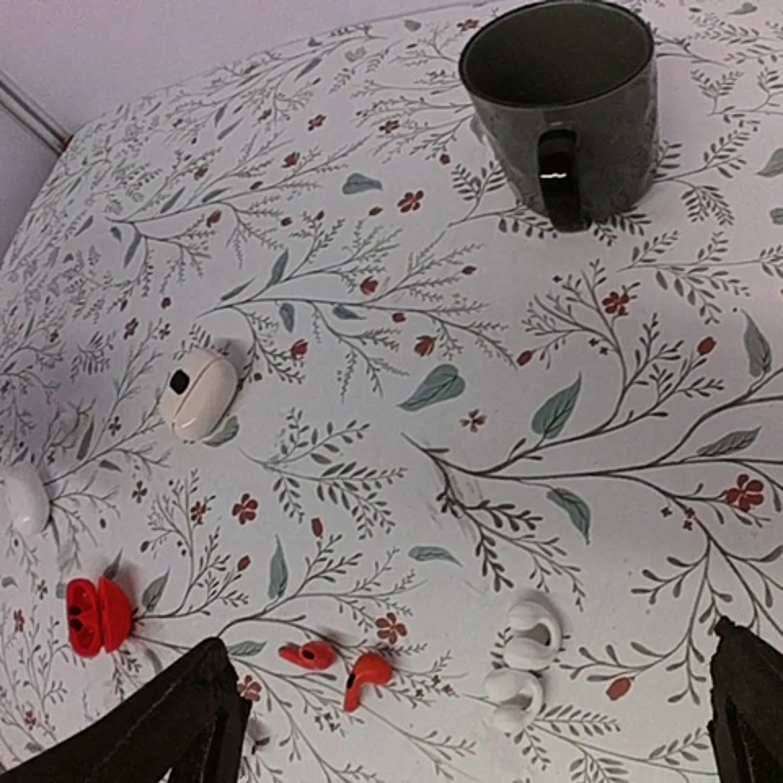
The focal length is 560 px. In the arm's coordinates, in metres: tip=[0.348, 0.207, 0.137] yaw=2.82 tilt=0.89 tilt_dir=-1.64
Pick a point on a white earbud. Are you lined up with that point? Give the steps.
White earbud: pixel (517, 692)
Where the gripper would land if lowered vertically: (566, 640)
Error right in the image ≈ -0.018 m
Error up in the image ≈ -0.021 m
Image right, in the arm's axes = (cos(yaw), sin(yaw)) = (cos(2.82), sin(2.82)) = (-0.949, 0.316)
Image up, in the arm's axes = (-sin(yaw), cos(yaw)) = (-0.316, -0.949)
Move = error right * image right + error up * image up = -0.018 * (-0.949, 0.316) + (-0.021) * (-0.316, -0.949) = (0.024, 0.014) m
New position = tip + move = (0.348, 0.207) + (0.024, 0.014) = (0.372, 0.221) m
Length of the move = sqrt(0.024^2 + 0.014^2) = 0.028 m
Lined up (within 0.02 m)? 0.028 >= 0.02, so no
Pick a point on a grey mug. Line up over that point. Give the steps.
Grey mug: pixel (560, 72)
Where the gripper would land if lowered vertically: (566, 640)
Error right in the image ≈ 0.031 m
Error up in the image ≈ 0.265 m
Image right, in the arm's axes = (cos(yaw), sin(yaw)) = (cos(2.82), sin(2.82)) = (-0.949, 0.316)
Image up, in the arm's axes = (-sin(yaw), cos(yaw)) = (-0.316, -0.949)
Move = error right * image right + error up * image up = 0.031 * (-0.949, 0.316) + 0.265 * (-0.316, -0.949) = (-0.113, -0.242) m
New position = tip + move = (0.348, 0.207) + (-0.113, -0.242) = (0.235, -0.035) m
Length of the move = sqrt((-0.113)^2 + (-0.242)^2) = 0.267 m
Lined up before moving (within 0.02 m)? 0.267 >= 0.02, so no
